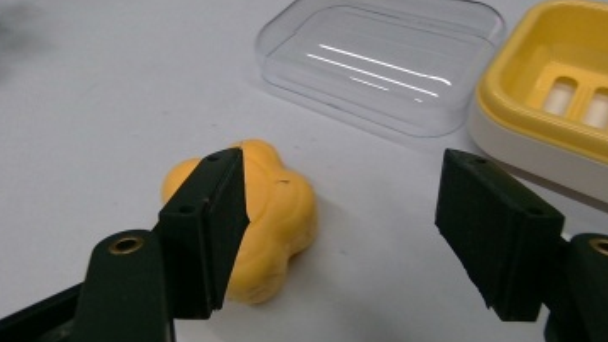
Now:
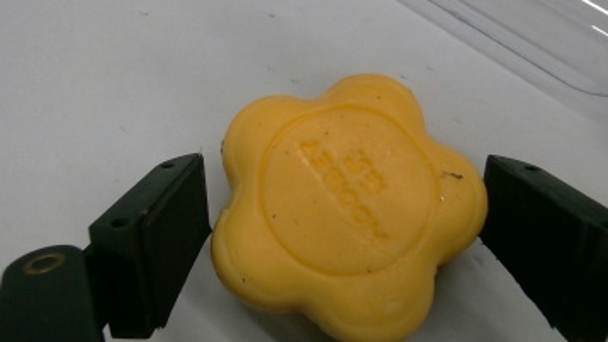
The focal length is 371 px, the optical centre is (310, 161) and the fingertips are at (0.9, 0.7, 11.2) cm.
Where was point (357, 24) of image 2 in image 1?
[267, 121]
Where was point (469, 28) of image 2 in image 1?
[340, 111]
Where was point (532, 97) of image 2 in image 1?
[381, 145]
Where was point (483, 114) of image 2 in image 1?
[348, 161]
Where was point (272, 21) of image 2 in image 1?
[214, 127]
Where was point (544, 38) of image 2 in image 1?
[384, 109]
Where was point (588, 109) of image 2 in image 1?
[422, 147]
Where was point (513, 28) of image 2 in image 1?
[366, 106]
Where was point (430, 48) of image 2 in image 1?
[314, 127]
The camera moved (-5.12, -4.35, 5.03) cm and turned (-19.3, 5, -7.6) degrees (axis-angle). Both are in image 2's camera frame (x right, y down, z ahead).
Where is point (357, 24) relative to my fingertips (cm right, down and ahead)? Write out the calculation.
Same point in image 1: (267, 121)
Lens distortion: small
Corrected for the turn = (267, 121) rotated by (19.3, -5, 7.6) degrees = (243, -26)
Disparity in x = 243 - 357 = -114 px
Pixels from centre = 243 - 310 = -67 px
Depth = (focal length * move right - pixels from centre * move ahead) / disparity = (371 * (-5.12) - (-67) * 5.03) / (-114) = (-1899.52 - (-337.01)) / (-114) = -1562.51 / (-114) = 13.7 cm
Right of the camera = (x - centre x) * depth / focal length = (357 - 310) * 13.7 / 371 = 1.7 cm
Down from the camera = (y - centre y) * depth / focal length = (24 - 161) * 13.7 / 371 = -5.1 cm
Offset = (right, down, depth) - fingertips = (1.7, -5.1, 13.7) - (0.9, 0.7, 11.2) = (0.8, -5.8, 2.5) cm
Between the fingers? no
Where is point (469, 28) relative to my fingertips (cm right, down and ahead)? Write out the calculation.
Same point in image 1: (340, 111)
Lens distortion: small
Corrected for the turn = (340, 111) rotated by (19.3, -5, 7.6) degrees = (325, -24)
Disparity in x = 325 - 469 = -144 px
Pixels from centre = 325 - 310 = 15 px
Depth = (focal length * move right - pixels from centre * move ahead) / disparity = (371 * (-5.12) - 15 * 5.03) / (-144) = (-1899.52 - 75.45) / (-144) = -1974.97 / (-144) = 13.7 cm
Right of the camera = (x - centre x) * depth / focal length = (469 - 310) * 13.7 / 371 = 5.9 cm
Down from the camera = (y - centre y) * depth / focal length = (28 - 161) * 13.7 / 371 = -4.9 cm
Offset = (right, down, depth) - fingertips = (5.9, -4.9, 13.7) - (0.9, 0.7, 11.2) = (5.0, -5.6, 2.5) cm
Between the fingers? no
